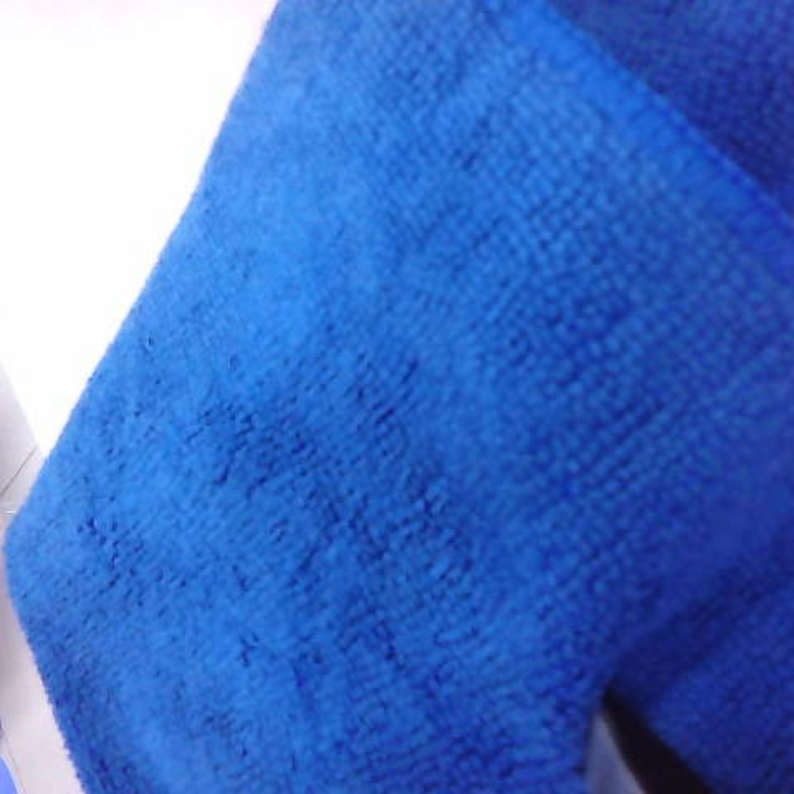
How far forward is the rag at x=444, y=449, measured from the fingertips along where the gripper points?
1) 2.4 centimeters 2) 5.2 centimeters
1

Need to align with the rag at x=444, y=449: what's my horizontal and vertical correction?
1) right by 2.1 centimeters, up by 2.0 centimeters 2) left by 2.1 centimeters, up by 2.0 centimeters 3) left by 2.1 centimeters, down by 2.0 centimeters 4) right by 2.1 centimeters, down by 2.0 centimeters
1

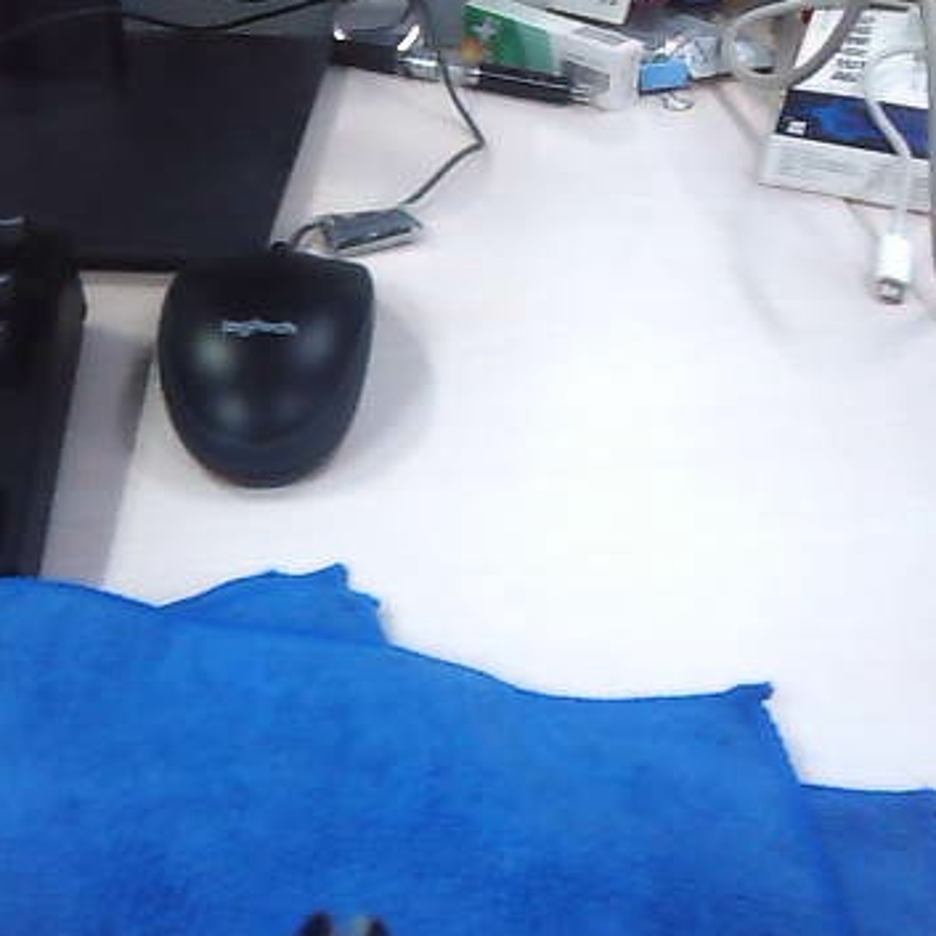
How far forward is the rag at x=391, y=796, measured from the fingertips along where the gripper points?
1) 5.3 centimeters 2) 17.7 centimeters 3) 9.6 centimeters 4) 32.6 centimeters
3

